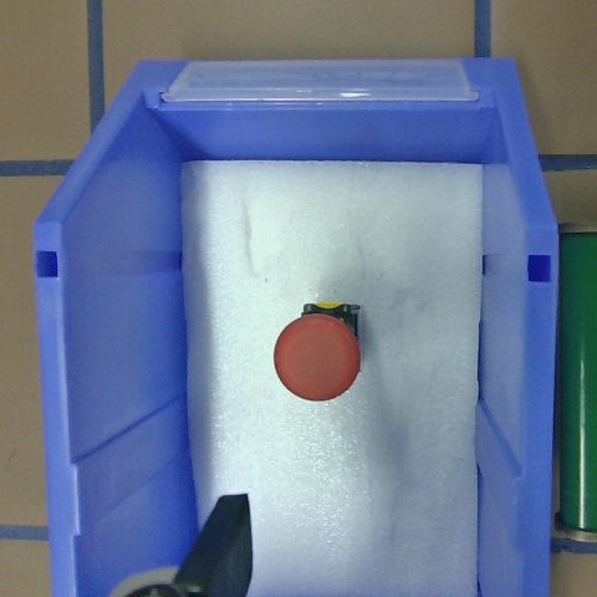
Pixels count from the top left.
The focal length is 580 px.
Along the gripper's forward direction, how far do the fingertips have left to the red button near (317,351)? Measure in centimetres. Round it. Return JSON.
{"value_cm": 9}
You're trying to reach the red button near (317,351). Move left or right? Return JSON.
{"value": "left"}
